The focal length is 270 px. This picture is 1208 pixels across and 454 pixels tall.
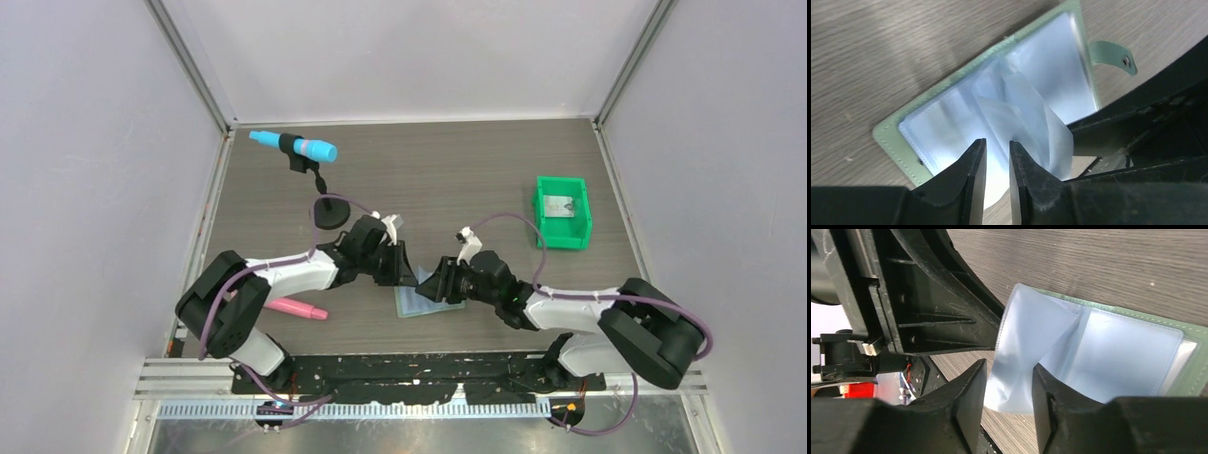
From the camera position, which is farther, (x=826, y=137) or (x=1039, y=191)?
(x=826, y=137)

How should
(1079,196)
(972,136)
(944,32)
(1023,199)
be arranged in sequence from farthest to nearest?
(972,136) → (944,32) → (1023,199) → (1079,196)

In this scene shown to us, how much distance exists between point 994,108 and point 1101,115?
6.5 cm

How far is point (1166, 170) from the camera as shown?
124mm

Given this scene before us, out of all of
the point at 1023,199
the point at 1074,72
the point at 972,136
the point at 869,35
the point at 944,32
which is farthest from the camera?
the point at 1074,72

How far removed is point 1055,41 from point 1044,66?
2.0 cm

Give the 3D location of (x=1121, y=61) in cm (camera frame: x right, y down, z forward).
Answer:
(11.0, -5.0, 26.4)

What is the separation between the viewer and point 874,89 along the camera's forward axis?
128 mm

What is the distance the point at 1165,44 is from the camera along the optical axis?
1.155 feet

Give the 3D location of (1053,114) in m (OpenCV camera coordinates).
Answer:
(0.026, 0.001, 0.156)

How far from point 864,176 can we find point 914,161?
0.028 metres

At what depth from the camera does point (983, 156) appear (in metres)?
0.128

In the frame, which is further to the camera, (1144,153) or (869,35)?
(1144,153)

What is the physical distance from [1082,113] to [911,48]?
0.170m

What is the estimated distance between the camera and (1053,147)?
151 mm

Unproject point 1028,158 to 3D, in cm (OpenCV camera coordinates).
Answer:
(0.8, 1.9, 11.1)

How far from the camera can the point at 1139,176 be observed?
0.420 feet

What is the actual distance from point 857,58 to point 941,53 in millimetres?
43

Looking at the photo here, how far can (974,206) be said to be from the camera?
0.089m

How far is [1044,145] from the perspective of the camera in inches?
6.00

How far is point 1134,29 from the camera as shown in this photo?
28.5 centimetres

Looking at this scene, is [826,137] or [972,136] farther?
[972,136]

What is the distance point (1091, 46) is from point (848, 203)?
0.239 meters
